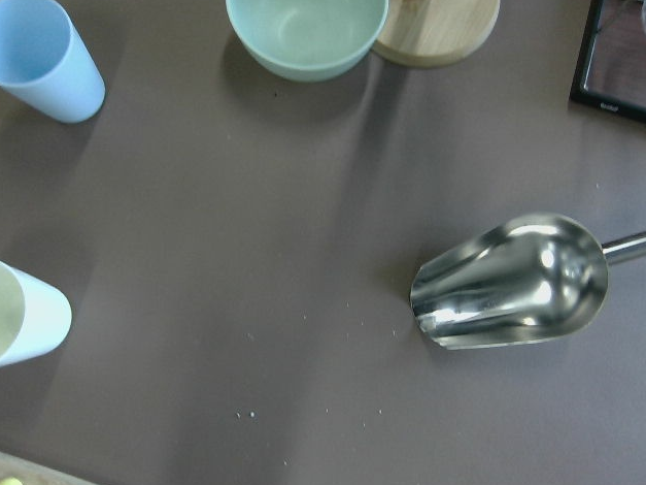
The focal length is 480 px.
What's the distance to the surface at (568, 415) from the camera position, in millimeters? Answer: around 391 millimeters
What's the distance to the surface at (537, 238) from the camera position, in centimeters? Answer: around 36.2 centimeters
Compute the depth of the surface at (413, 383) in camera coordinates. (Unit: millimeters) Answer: around 394 millimeters
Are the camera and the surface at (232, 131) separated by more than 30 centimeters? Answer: yes
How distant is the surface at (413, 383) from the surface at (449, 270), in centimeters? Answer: around 9.8 centimeters
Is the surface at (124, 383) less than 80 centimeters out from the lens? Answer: yes
